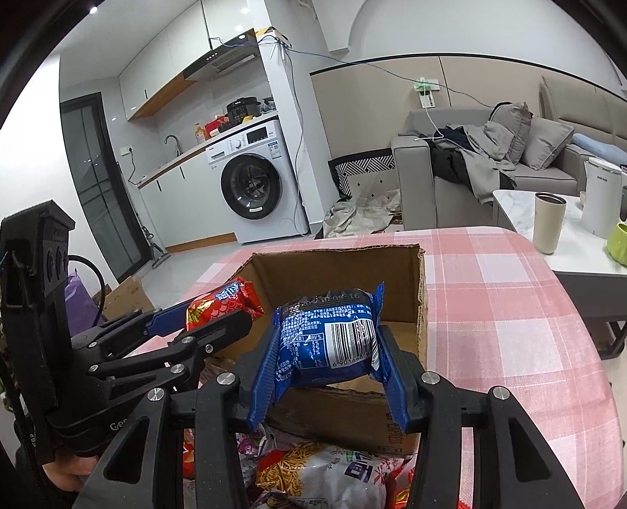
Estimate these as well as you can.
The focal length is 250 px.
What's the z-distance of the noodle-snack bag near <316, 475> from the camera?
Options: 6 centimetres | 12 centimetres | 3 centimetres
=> 12 centimetres
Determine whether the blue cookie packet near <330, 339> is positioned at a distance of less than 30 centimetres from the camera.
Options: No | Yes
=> Yes
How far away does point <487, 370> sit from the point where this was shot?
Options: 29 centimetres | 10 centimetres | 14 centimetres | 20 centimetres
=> 20 centimetres
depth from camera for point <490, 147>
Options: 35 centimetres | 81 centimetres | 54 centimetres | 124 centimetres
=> 124 centimetres
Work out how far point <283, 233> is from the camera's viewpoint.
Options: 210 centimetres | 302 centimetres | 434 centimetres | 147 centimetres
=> 210 centimetres
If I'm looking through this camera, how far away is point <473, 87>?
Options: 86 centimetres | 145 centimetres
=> 145 centimetres
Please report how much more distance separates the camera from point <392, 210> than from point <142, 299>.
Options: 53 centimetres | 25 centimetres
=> 53 centimetres
